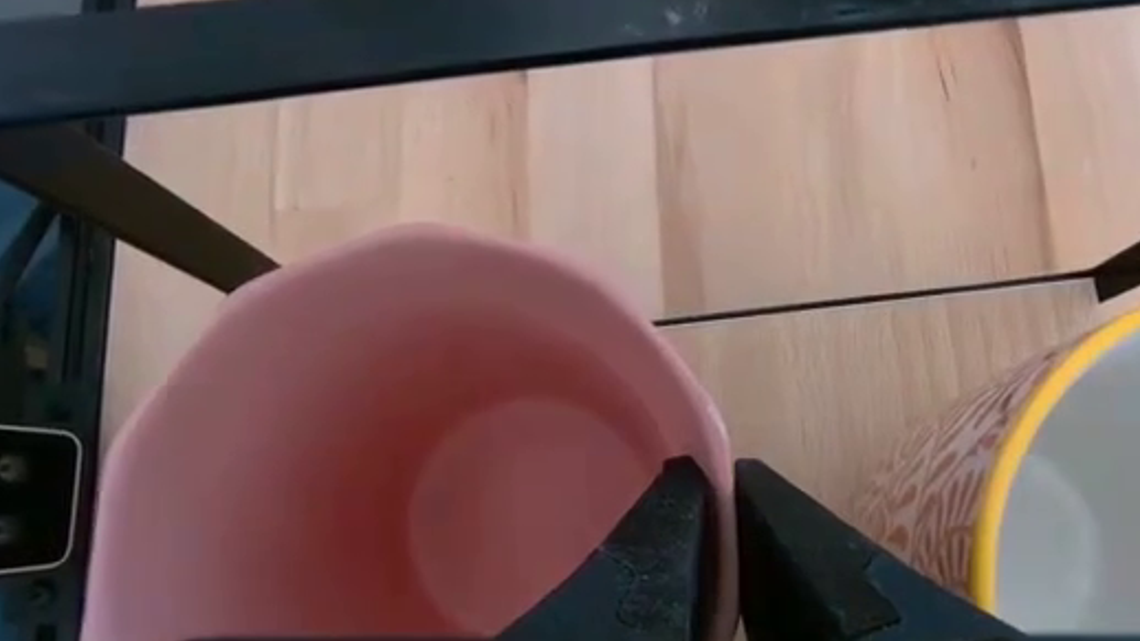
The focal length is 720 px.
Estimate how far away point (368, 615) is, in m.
0.133
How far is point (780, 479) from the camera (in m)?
0.098
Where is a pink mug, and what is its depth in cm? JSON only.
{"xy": [399, 443], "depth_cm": 13.6}
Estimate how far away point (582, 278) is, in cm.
10.2
